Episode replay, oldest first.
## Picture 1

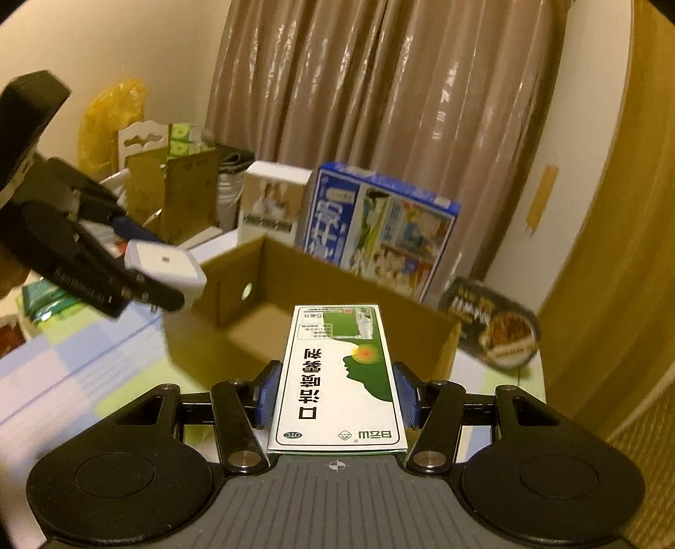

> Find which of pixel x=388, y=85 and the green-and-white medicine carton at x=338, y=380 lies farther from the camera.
I'd go with pixel x=388, y=85.
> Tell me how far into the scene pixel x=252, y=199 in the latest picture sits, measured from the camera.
63.0 cm or so.
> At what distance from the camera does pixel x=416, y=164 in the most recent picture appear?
125.8 cm from the camera.
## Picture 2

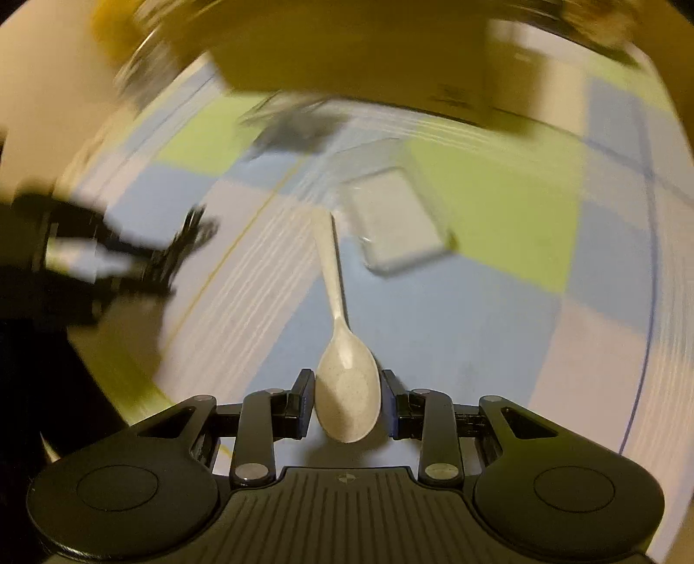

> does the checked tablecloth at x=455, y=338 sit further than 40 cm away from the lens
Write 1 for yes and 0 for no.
0
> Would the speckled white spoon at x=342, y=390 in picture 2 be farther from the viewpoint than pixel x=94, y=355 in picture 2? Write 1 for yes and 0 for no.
0
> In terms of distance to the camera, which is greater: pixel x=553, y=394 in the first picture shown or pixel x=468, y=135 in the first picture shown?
Pixel x=468, y=135 in the first picture shown is the farther one.
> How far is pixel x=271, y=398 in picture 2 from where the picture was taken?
Somewhere near 9.3 cm.
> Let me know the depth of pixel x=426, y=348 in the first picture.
Its depth is about 44.7 cm.
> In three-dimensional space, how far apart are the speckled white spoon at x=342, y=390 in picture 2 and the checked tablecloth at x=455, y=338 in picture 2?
About 7.7 cm, straight-line.
